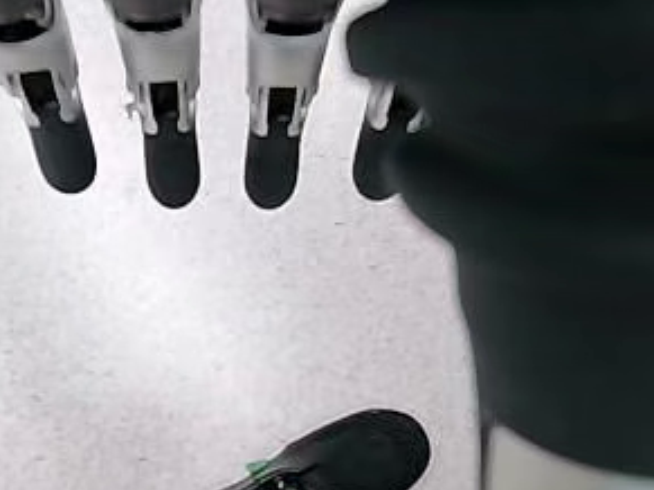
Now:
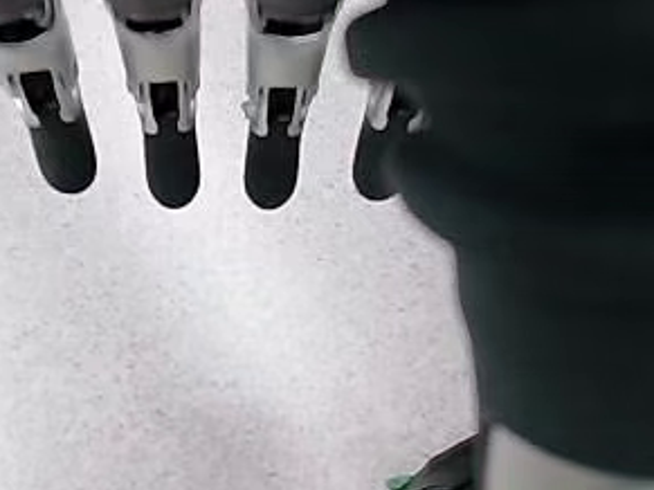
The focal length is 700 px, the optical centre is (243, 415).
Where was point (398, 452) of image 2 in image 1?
[259, 439]
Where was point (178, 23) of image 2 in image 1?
on the gripper
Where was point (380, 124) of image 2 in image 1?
on the gripper
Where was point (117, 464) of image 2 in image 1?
out of view
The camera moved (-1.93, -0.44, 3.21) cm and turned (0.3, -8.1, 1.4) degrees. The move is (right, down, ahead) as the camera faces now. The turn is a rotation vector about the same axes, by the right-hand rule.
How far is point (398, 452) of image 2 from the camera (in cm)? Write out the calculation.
Match in image 1: (259, 439)
Lens distortion: small
Without the rotation = (259, 439) rotated by (-0.3, 8.1, -1.4) degrees = (360, 441)
Parallax in x = 360 - 398 = -38 px
Pixels from centre = 360 - 243 = 117 px
Depth = (focal length * move right - pixels from centre * move ahead) / parallax = (700 * (-1.93) - 117 * 3.21) / (-38) = (-1351 - 375.57) / (-38) = -1726.57 / (-38) = 45.4 cm
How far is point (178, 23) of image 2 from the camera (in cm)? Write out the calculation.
Match in image 1: it moves with the camera, so can't triangulate
Depth by eye ~ 14.5 cm
